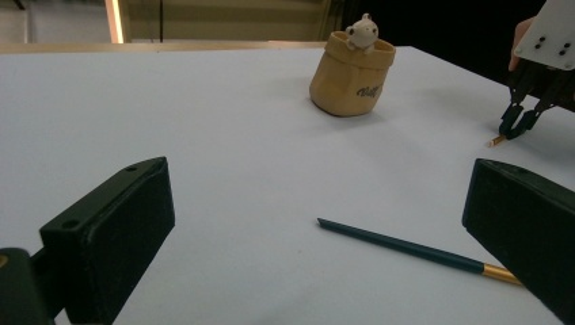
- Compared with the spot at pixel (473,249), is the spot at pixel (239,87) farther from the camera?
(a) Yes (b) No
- a
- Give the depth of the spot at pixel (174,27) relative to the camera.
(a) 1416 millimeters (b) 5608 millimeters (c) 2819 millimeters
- a
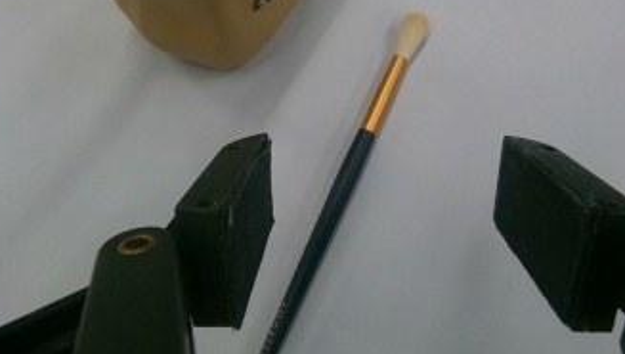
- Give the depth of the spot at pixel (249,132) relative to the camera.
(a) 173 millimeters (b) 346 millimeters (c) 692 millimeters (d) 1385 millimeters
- a
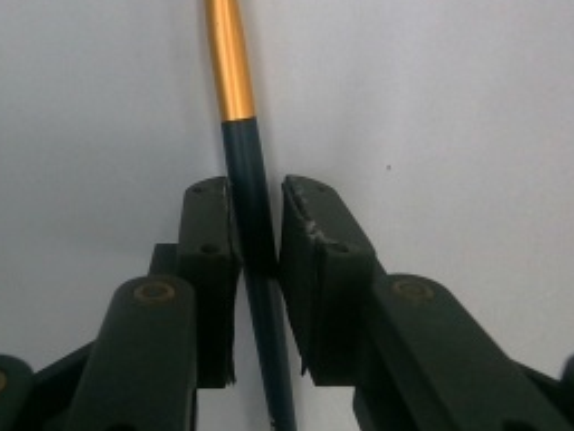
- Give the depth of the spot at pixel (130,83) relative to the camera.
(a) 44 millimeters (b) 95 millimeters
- b
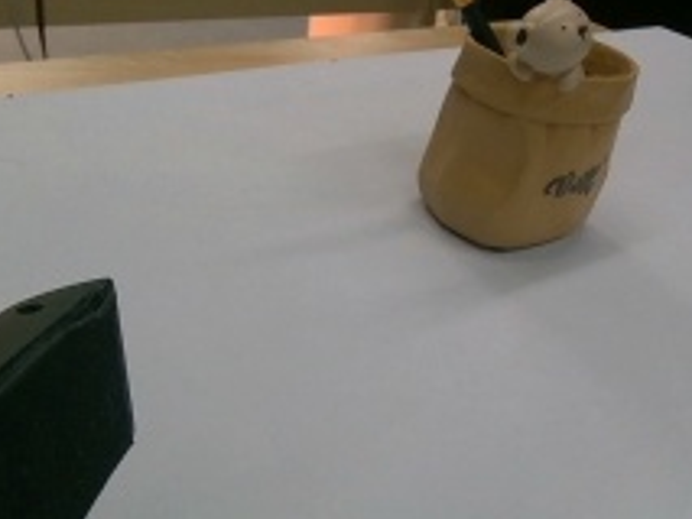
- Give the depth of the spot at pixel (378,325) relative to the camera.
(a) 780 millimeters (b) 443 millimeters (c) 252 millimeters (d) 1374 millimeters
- c
